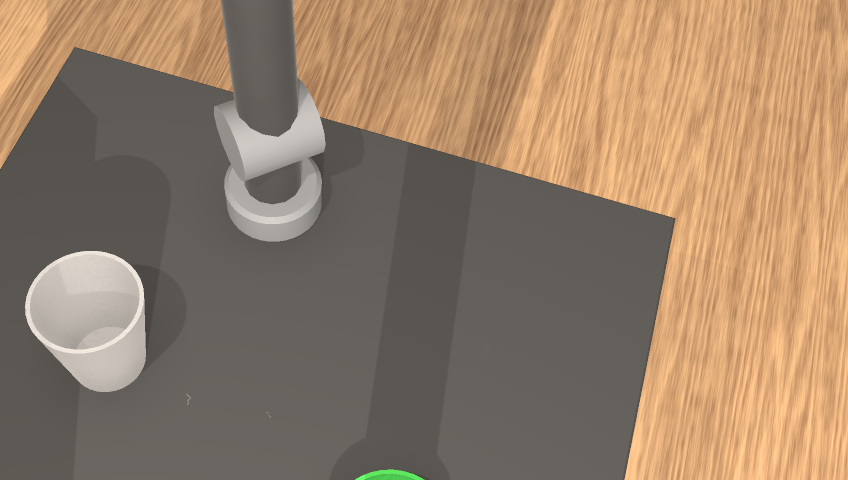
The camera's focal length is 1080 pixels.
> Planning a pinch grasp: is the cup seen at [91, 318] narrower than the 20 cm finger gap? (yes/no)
Yes
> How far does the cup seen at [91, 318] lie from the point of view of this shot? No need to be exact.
80 cm
